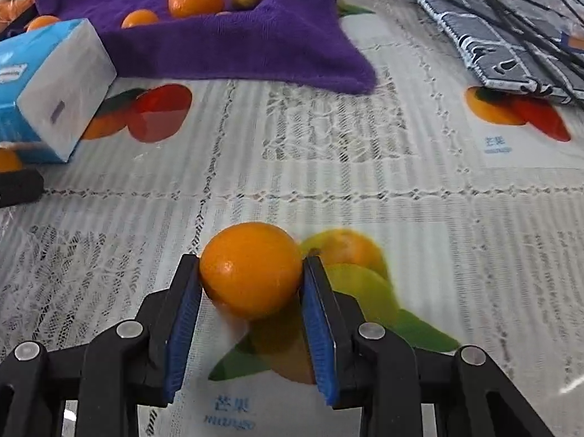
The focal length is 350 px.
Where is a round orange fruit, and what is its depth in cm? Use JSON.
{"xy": [251, 266], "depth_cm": 10.4}
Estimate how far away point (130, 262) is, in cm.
14.3
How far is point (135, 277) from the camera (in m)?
0.14
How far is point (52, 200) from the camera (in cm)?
17.2
